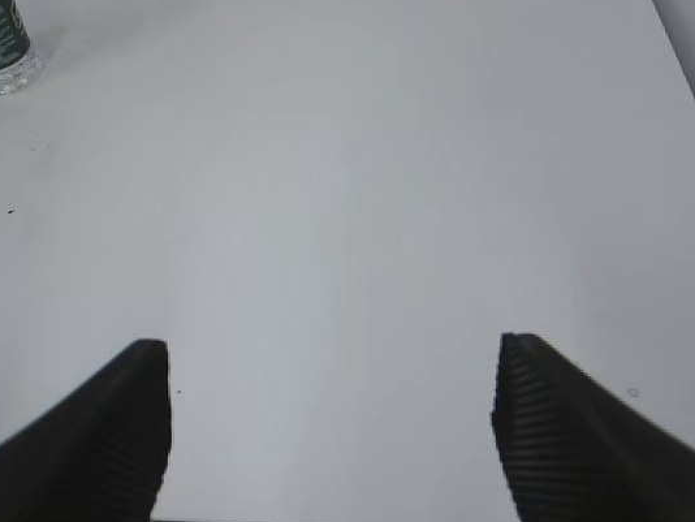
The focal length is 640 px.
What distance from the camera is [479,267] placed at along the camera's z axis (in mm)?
425

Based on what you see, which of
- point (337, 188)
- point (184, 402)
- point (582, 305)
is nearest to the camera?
point (184, 402)

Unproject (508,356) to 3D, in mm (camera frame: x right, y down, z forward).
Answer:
(28, 17, 114)

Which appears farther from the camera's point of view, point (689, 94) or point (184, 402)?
point (689, 94)

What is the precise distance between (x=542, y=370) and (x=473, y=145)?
1.341 feet

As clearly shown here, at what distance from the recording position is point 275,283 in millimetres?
407

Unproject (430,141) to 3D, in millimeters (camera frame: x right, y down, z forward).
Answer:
(64, -92, 490)

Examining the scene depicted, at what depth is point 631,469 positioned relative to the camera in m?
0.077

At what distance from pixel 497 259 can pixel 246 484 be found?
0.215 metres

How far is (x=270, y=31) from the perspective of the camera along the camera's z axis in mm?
554

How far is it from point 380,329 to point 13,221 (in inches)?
9.86

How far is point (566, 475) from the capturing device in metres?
0.092

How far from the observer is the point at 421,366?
1.248 feet

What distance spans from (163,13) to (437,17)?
0.801 feet

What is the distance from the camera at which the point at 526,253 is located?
0.434 metres

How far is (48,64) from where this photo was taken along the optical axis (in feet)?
1.673

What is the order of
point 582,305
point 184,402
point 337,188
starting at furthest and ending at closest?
point 337,188
point 582,305
point 184,402

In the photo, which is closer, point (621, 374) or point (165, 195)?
point (621, 374)

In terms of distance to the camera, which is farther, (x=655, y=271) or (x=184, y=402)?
(x=655, y=271)

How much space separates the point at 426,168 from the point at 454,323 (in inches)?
5.17

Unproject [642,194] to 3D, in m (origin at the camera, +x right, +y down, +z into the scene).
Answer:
(0.216, -0.049, 0.472)

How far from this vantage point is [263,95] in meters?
0.507

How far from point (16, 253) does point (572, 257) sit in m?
0.363
